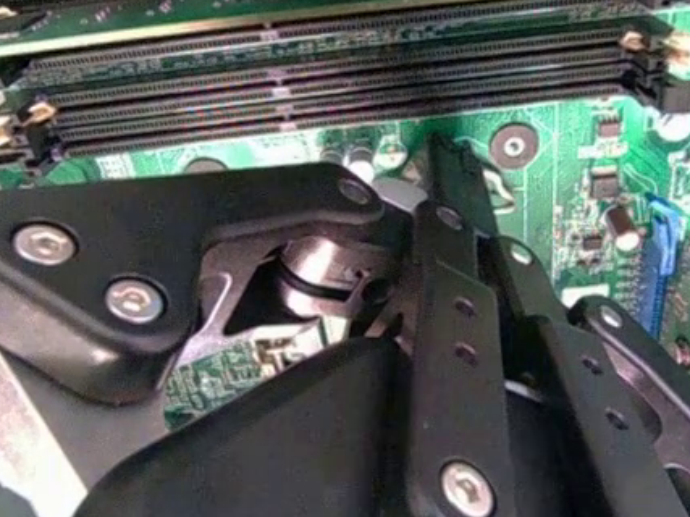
**Question:** Distance from camera to point x=180, y=411 minus distance to the glossy green motherboard seen at x=559, y=157: what is it? A rough figure will do.
**Answer:** 5 cm

**Question:** Estimate depth: point x=572, y=16. A rough figure will do.
**Answer:** 13 cm

**Question:** Could you work out the distance between point x=448, y=338 and the glossy green motherboard seen at x=559, y=157? A rough figure will do.
**Answer:** 9 cm

**Question:** Point x=448, y=94 vs point x=110, y=196, which is nearer the lens?
**Answer:** point x=110, y=196

**Question:** I want to know how far point x=122, y=309 is from point x=679, y=118. A rough figure will do.
**Answer:** 13 cm

**Question:** distance from camera to point x=448, y=338? A rough figure will do.
**Answer:** 9 cm

